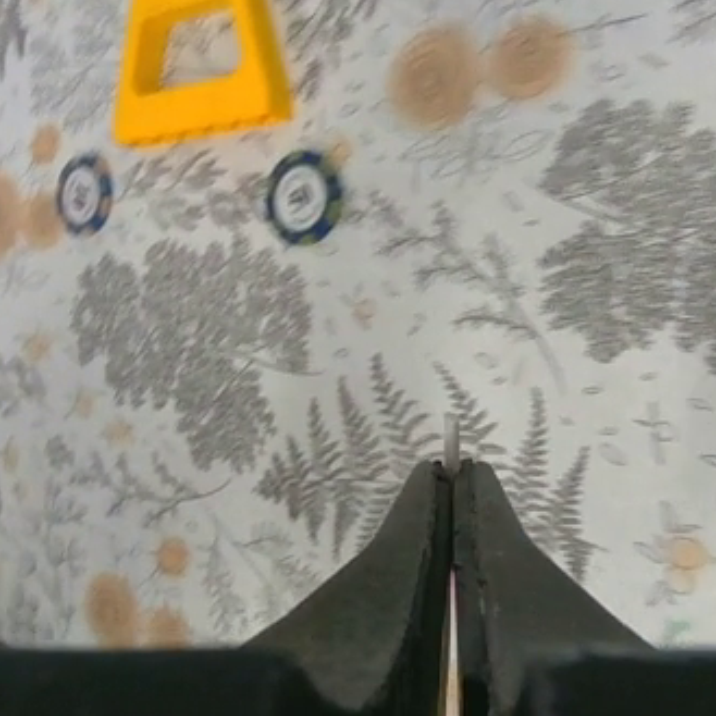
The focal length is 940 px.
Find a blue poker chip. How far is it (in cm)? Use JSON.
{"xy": [305, 179], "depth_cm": 39.2}
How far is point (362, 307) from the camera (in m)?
0.383
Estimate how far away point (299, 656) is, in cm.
7.5
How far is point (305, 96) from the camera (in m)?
0.394
